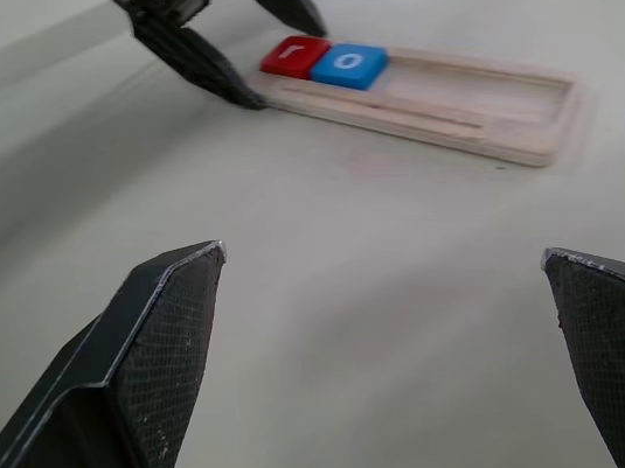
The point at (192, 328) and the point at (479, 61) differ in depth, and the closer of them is the point at (192, 328).
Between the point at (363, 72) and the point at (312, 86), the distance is 28 mm.
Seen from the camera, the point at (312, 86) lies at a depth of 246 mm.
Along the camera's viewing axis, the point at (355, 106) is 229 mm out.
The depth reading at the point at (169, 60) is 262 mm.
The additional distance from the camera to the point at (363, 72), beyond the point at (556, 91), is 37 mm.
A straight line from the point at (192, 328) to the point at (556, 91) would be 194 mm long.
